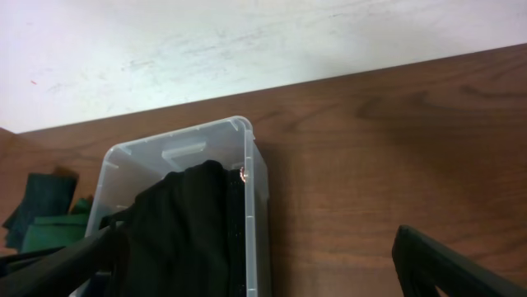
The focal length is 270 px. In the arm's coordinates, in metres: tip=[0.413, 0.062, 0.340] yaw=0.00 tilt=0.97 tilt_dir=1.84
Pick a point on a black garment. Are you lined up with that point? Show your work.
Black garment: pixel (182, 231)
Where the gripper would land if lowered straight down: (348, 278)
Offset right in the image ≈ -0.205 m
Offset up in the image ≈ 0.056 m
Image right, in the arm's axes = (cos(yaw), sin(yaw)) = (cos(0.00), sin(0.00)) = (1.000, 0.000)
Image up, in the arm's axes = (-sin(yaw), cos(yaw)) = (0.000, 1.000)
Move = offset right · image right + offset up · image up = -0.205 · (1.000, 0.000) + 0.056 · (0.000, 1.000) = (-0.205, 0.056) m
Target = tip + move = (0.413, 0.062) + (-0.205, 0.056) = (0.208, 0.118) m
Length of the move = √((-0.205)² + 0.056²) = 0.213 m
Lined up (within 0.02 m)? 0.213 ≥ 0.02, so no
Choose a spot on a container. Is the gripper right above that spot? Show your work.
Container: pixel (250, 165)
Where the gripper would land if lowered straight down: (348, 278)
Offset right in the image ≈ -0.097 m
Offset up in the image ≈ 0.134 m
Image right, in the arm's axes = (cos(yaw), sin(yaw)) = (cos(0.00), sin(0.00)) = (1.000, 0.000)
Image up, in the arm's axes = (-sin(yaw), cos(yaw)) = (0.000, 1.000)
Move = offset right · image right + offset up · image up = -0.097 · (1.000, 0.000) + 0.134 · (0.000, 1.000) = (-0.097, 0.134) m
Target = tip + move = (0.413, 0.062) + (-0.097, 0.134) = (0.316, 0.196) m
Length of the move = √((-0.097)² + 0.134²) = 0.165 m
Lined up (within 0.02 m)? 0.165 ≥ 0.02, so no
